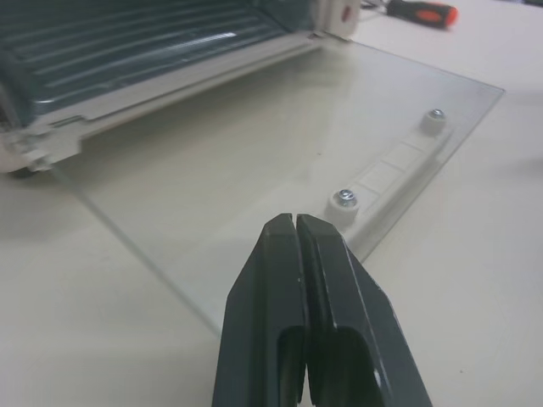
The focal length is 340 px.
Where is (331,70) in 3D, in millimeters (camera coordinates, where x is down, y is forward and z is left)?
(-120, 299, -53)

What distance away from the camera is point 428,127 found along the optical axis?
0.731 feet

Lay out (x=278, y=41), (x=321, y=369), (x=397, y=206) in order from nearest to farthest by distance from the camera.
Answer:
(x=321, y=369)
(x=397, y=206)
(x=278, y=41)

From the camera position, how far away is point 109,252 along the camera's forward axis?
0.491 ft

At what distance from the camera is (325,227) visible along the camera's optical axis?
0.269 ft

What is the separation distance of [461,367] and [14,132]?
0.706 ft

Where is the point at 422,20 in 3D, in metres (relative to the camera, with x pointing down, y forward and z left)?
(-0.244, 0.436, -0.199)

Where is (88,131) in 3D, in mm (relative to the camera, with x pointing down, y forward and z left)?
(-38, 171, 94)

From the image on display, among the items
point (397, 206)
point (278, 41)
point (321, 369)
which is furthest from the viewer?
point (278, 41)

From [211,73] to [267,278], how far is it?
185 millimetres

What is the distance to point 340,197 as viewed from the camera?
15.1cm

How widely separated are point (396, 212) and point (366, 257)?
0.04m

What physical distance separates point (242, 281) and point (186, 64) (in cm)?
18.6

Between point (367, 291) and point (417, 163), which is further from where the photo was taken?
point (417, 163)

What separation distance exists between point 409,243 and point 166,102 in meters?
0.15

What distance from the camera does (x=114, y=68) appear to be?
0.665ft

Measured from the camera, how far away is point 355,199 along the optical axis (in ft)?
0.50

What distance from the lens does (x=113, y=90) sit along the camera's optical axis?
187 mm

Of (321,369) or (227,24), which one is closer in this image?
(321,369)

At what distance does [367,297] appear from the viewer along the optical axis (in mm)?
64

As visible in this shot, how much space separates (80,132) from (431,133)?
21.1cm

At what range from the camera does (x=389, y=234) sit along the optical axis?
0.541 feet

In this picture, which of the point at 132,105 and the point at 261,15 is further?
the point at 261,15
